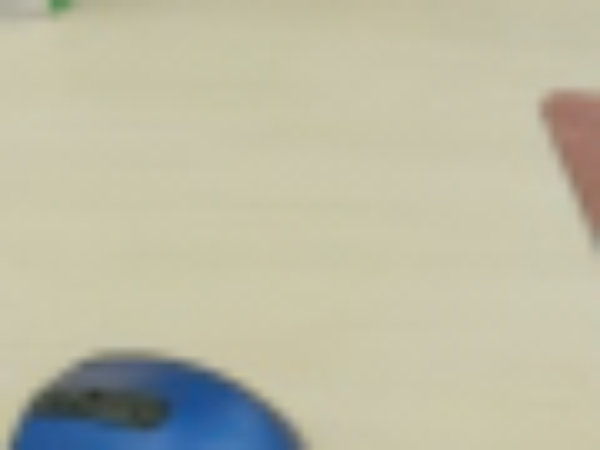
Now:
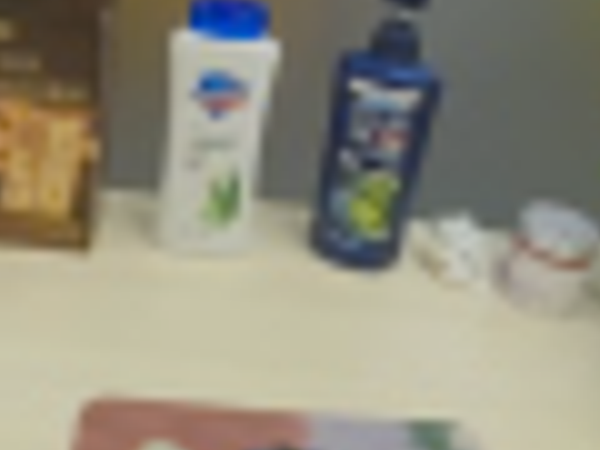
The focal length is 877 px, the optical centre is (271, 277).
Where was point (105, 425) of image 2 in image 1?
[577, 120]
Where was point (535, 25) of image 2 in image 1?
out of view
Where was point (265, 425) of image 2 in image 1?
out of view
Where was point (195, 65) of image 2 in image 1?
out of view
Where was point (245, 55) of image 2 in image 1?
out of view
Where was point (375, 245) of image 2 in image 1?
out of view
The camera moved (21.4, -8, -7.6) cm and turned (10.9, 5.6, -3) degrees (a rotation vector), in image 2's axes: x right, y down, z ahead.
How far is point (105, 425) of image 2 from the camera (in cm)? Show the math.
Match in image 1: (577, 120)
Lens distortion: too large to triangulate
Estimated depth ~ 51.9 cm
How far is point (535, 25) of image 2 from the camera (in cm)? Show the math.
Match in image 1: out of view, so can't triangulate
Estimated depth ~ 79.8 cm
